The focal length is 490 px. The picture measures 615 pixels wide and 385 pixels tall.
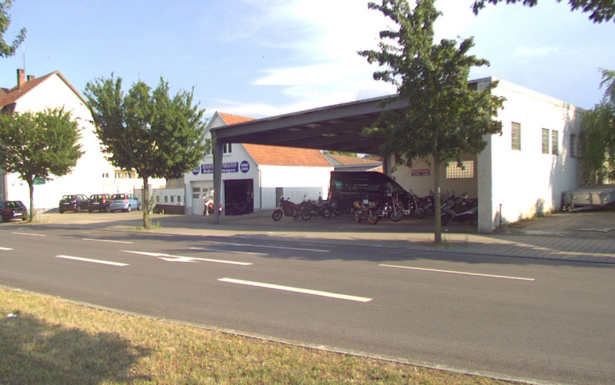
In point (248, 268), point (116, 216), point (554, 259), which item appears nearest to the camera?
point (248, 268)

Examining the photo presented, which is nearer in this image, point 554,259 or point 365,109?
point 554,259

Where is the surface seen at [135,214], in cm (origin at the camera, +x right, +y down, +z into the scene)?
(-1341, 169, 3690)

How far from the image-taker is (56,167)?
28260 mm

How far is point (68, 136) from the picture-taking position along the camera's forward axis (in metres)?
29.0

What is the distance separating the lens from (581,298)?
7719 millimetres

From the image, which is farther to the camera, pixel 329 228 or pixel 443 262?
pixel 329 228

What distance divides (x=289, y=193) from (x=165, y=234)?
762 inches

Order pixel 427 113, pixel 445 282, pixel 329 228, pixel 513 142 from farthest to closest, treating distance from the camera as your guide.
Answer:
pixel 329 228 > pixel 513 142 > pixel 427 113 > pixel 445 282

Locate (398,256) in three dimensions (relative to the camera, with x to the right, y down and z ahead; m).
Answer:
(2.26, 1.59, 12.89)

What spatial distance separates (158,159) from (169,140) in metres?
1.63

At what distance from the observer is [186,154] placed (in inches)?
918

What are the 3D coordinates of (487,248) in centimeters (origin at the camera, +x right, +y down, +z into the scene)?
(488, 148, 1436)

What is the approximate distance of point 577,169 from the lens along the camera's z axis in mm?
25524

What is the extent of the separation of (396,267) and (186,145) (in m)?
15.6

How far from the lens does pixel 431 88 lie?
14870 mm

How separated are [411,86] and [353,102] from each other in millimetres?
5534

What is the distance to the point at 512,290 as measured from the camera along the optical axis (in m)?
8.13

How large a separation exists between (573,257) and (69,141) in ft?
86.5

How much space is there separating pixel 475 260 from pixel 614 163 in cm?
1528

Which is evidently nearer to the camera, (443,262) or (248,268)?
(248,268)

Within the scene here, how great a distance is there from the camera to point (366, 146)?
33.5 metres

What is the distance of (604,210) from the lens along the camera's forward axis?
2407cm
